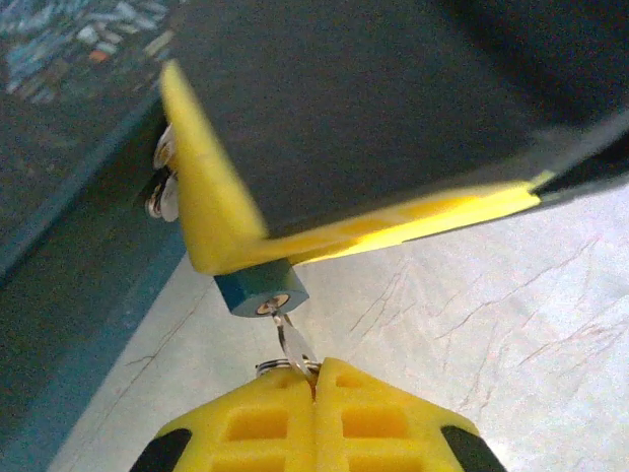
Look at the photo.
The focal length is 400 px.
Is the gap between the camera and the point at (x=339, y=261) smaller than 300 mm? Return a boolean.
True
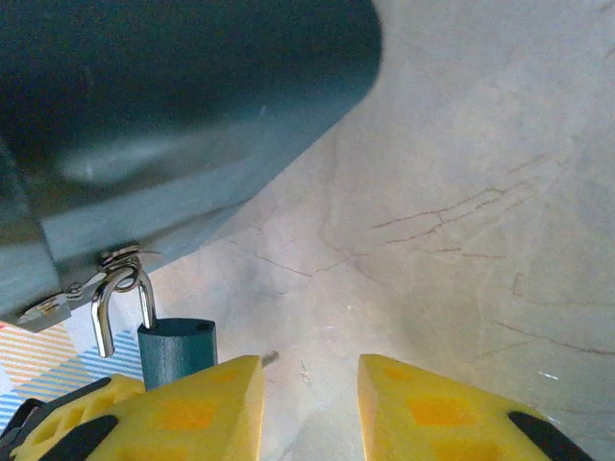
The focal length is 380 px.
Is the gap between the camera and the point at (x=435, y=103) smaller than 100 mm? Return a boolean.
True
